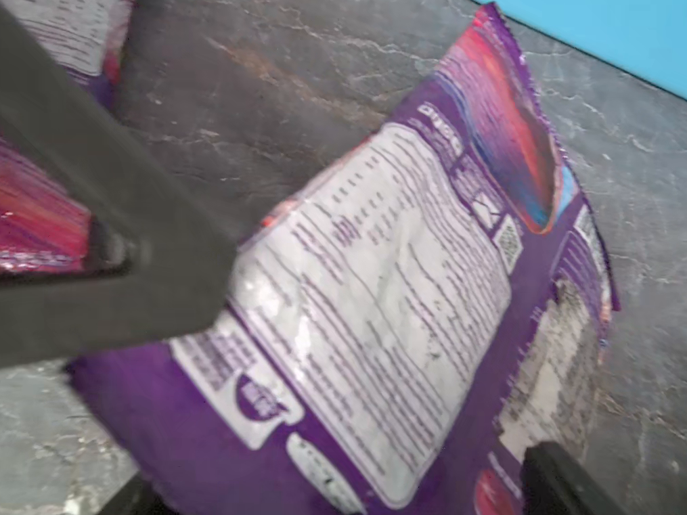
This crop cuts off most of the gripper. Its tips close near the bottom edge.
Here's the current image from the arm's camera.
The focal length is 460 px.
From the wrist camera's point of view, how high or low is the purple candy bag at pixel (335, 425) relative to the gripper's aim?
It's 2 centimeters up.

